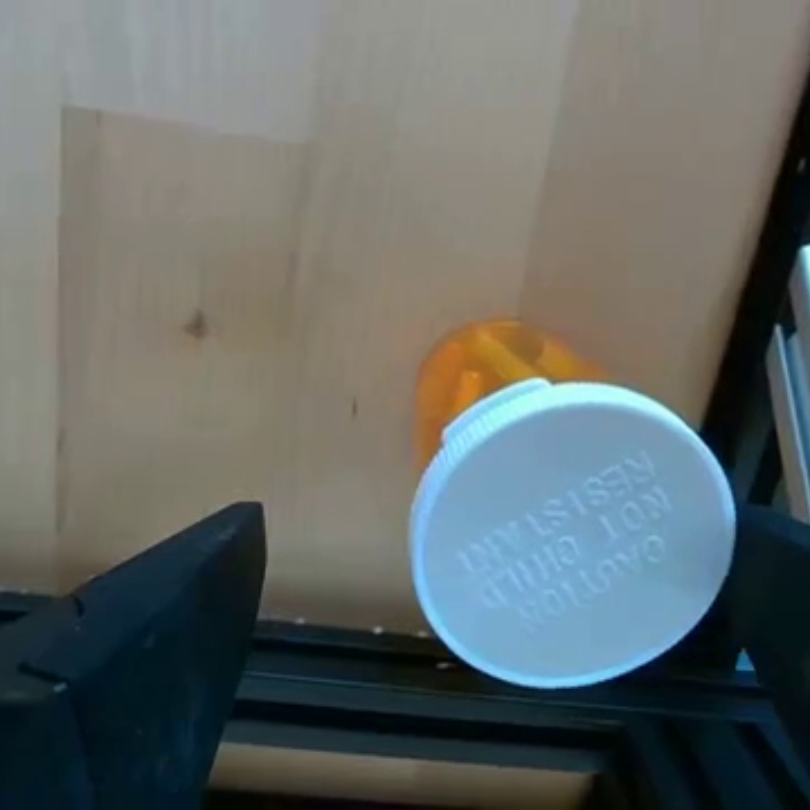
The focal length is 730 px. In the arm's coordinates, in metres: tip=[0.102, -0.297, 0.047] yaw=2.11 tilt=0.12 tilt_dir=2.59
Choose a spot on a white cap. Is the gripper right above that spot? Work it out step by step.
White cap: pixel (577, 534)
Spot straight below the gripper: (486, 538)
Gap right in the picture ≈ 0.008 m
Gap up in the picture ≈ 0.008 m
Picture right, in the arm's axes = (cos(yaw), sin(yaw)) = (cos(2.11), sin(2.11)) = (-0.513, 0.858)
Picture up, in the arm's axes = (-sin(yaw), cos(yaw)) = (-0.858, -0.513)
Move = gap right × picture right + gap up × picture up = 0.008 × (-0.513, 0.858) + 0.008 × (-0.858, -0.513) = (-0.011, 0.003) m
Target = tip + move = (0.102, -0.297) + (-0.011, 0.003) = (0.091, -0.294) m
Distance to move = √((-0.011)² + 0.003²) = 0.011 m
Lined up (within 0.02 m)? 0.011 < 0.02, so yes
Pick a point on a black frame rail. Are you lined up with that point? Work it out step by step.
Black frame rail: pixel (788, 246)
Spot straight below the gripper: (486, 538)
Gap right in the picture ≈ 0.075 m
Gap up in the picture ≈ 0.039 m
Picture right, in the arm's axes = (cos(yaw), sin(yaw)) = (cos(2.11), sin(2.11)) = (-0.513, 0.858)
Picture up, in the arm's axes = (-sin(yaw), cos(yaw)) = (-0.858, -0.513)
Move = gap right × picture right + gap up × picture up = 0.075 × (-0.513, 0.858) + 0.039 × (-0.858, -0.513) = (-0.072, 0.044) m
Target = tip + move = (0.102, -0.297) + (-0.072, 0.044) = (0.030, -0.253) m
Distance to move = √((-0.072)² + 0.044²) = 0.084 m
Lined up (within 0.02 m)? 0.084 ≥ 0.02, so no
